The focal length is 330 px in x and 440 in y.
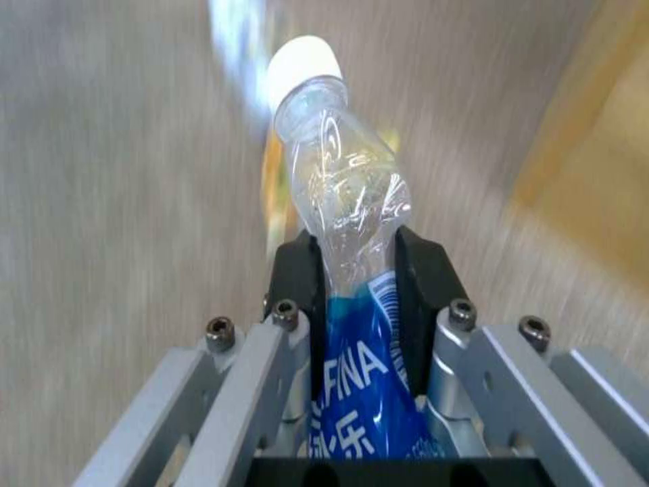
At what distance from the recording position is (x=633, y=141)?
25.5 cm

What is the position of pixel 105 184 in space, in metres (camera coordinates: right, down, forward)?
(-0.233, -0.047, 0.343)

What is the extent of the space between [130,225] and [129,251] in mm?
22

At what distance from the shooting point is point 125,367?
0.918 ft

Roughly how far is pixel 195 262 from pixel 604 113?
14.32 inches

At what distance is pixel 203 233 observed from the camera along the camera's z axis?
32.9 centimetres

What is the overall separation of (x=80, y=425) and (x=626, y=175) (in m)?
0.45

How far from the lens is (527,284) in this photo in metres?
0.31

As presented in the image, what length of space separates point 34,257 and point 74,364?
100mm

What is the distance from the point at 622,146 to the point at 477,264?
12.8 centimetres

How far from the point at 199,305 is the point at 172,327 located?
0.03 metres

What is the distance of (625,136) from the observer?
0.26m

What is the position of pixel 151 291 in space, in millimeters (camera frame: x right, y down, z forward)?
(-164, 33, 306)

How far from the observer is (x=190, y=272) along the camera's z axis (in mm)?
313

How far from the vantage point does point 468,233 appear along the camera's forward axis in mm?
327

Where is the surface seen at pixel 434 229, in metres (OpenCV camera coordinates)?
(0.106, -0.011, 0.328)

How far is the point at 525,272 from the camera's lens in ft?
1.03

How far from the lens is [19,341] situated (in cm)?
28.5
